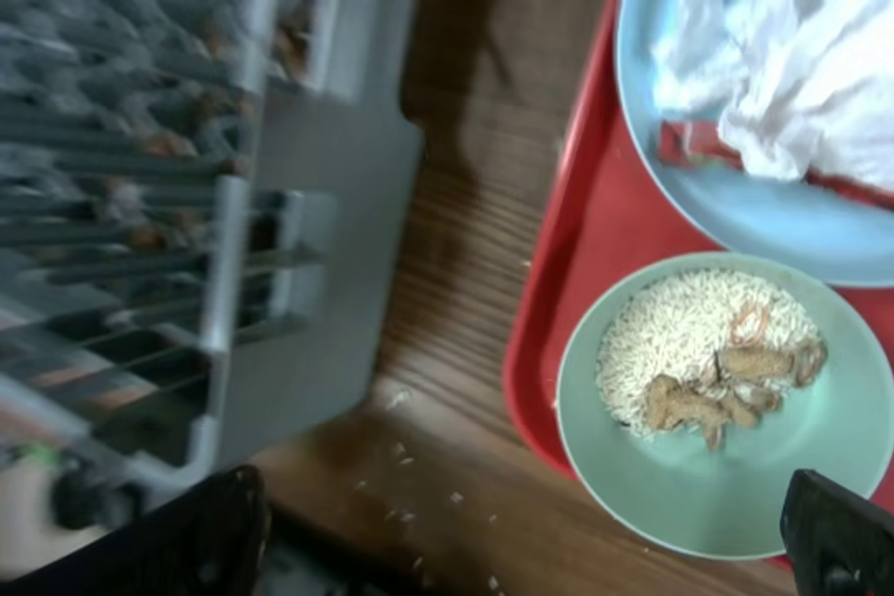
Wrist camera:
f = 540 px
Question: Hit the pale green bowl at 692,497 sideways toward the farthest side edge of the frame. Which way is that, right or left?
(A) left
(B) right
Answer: A

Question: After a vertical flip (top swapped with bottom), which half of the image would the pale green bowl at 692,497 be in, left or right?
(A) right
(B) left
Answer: A

